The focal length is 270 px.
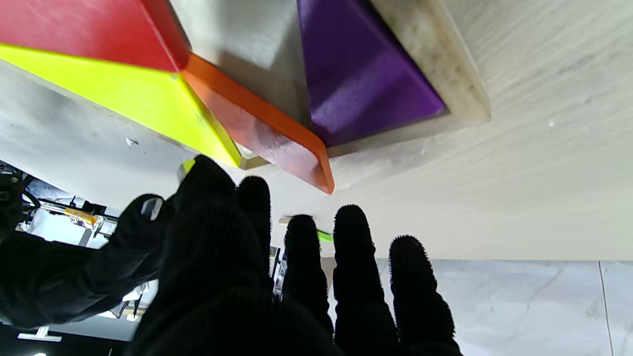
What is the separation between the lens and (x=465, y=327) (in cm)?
44.6

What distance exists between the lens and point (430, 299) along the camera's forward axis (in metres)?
0.109

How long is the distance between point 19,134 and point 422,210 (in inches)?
15.44

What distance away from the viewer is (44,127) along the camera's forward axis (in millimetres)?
228

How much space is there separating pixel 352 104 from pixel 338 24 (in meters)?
0.033

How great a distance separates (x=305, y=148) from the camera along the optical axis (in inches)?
4.93

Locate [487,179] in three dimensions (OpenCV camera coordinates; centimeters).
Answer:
(10.5, -0.3, 15.8)

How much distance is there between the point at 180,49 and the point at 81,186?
0.544 m

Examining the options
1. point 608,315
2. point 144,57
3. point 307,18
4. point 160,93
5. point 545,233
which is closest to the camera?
point 307,18

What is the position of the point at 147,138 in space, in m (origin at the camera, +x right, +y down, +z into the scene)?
(-0.124, -0.035, 0.205)

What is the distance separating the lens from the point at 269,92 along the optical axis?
4.59 inches

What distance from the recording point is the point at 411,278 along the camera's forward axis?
113mm

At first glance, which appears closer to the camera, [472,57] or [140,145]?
[472,57]

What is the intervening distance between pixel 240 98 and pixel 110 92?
0.063 m

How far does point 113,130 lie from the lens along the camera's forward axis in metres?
0.203

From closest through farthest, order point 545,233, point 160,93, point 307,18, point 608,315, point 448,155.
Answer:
point 307,18 < point 160,93 < point 448,155 < point 545,233 < point 608,315

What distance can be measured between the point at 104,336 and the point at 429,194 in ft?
21.524

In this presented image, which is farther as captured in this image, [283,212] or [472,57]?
[283,212]

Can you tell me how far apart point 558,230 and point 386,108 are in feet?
0.704

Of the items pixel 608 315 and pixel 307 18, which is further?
pixel 608 315

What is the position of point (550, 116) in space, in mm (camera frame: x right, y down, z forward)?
(92, -26, 102)

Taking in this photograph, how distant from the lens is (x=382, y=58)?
0.255ft

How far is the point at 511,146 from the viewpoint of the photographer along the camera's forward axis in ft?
0.406
